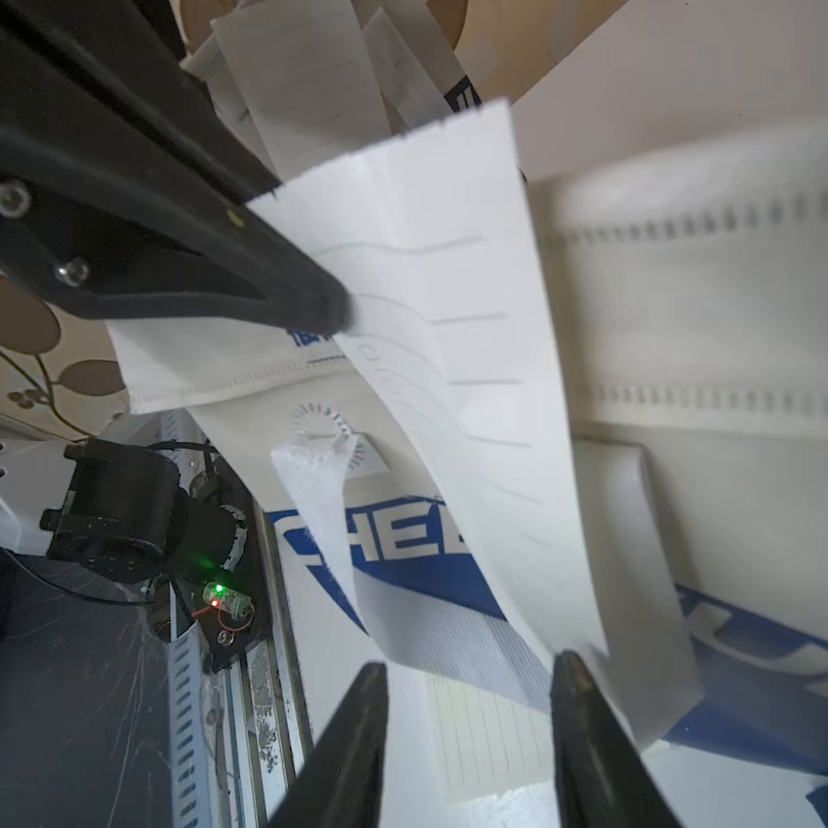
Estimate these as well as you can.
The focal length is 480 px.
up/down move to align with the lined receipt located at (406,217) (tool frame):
up 3.2 in
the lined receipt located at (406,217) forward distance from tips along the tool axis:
0.5 in
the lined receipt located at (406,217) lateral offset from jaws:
left 0.3 in
